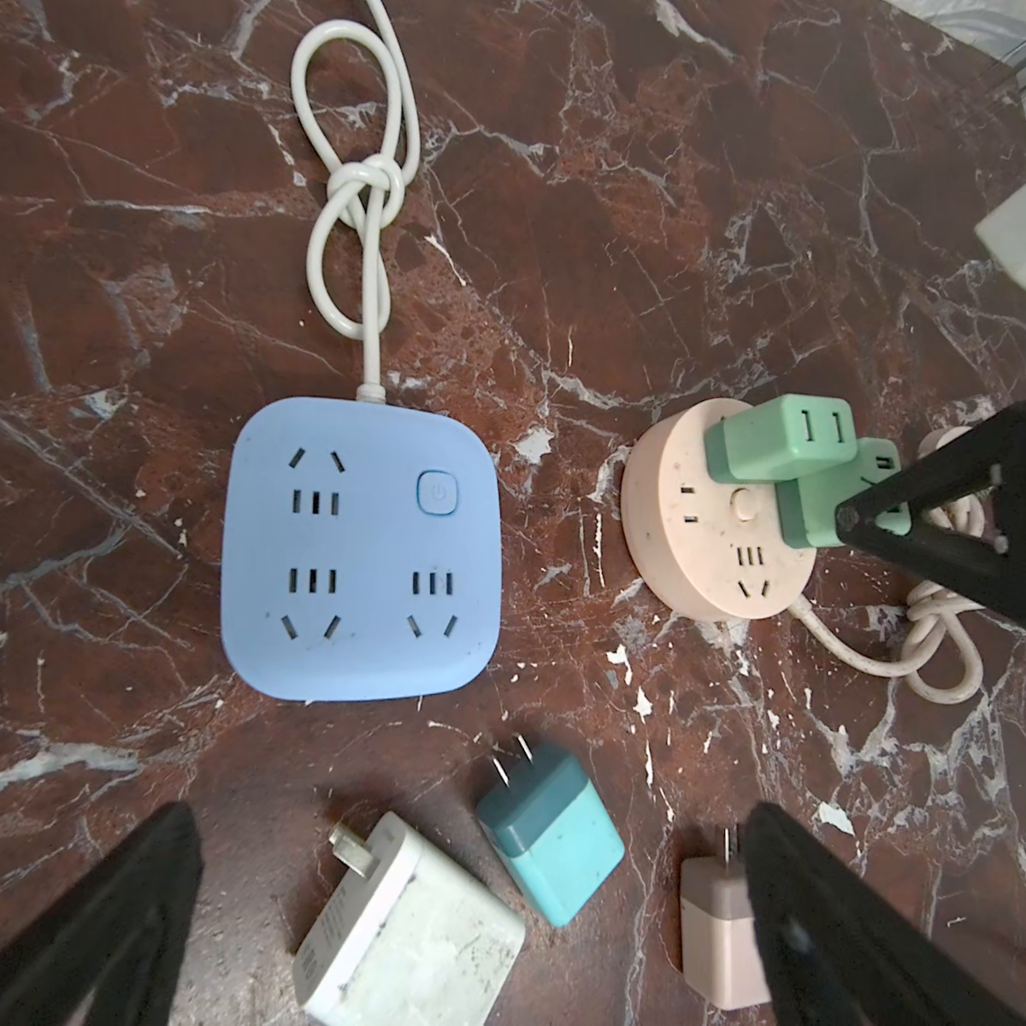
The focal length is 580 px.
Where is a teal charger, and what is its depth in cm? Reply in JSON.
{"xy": [551, 845], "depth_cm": 21.2}
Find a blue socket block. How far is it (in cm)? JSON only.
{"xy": [361, 550], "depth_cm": 20.1}
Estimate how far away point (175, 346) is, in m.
0.218
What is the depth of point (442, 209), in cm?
27.5
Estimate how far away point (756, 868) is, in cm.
9.0
